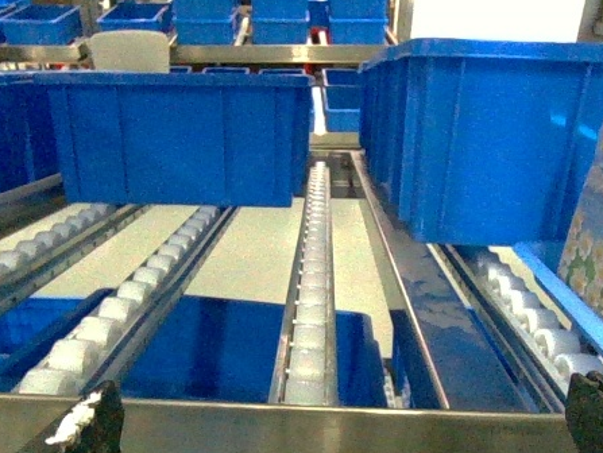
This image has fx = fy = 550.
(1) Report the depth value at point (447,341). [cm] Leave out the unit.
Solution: 31
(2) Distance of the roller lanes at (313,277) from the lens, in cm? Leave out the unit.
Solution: 48
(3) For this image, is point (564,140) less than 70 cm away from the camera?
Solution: Yes
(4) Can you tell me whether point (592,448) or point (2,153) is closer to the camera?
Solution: point (592,448)
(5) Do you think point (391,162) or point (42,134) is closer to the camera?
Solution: point (391,162)
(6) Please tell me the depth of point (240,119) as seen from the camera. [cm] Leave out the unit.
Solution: 70
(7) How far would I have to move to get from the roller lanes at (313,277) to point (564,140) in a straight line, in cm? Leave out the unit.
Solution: 24
